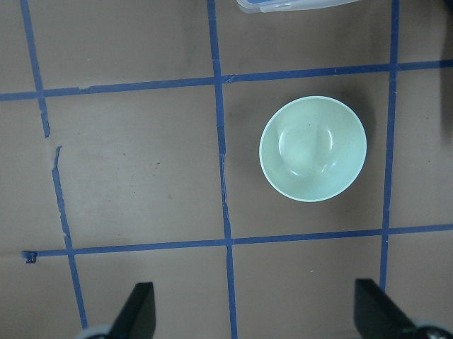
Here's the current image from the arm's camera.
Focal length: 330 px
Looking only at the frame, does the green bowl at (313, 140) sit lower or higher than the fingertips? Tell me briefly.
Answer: The green bowl at (313, 140) is higher in the frame.
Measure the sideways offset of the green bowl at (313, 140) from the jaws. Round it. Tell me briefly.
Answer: 4 inches to the right to line up with the green bowl at (313, 140).
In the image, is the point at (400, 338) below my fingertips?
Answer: Yes.
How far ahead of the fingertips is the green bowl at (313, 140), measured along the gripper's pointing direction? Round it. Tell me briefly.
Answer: Something like 12 inches.
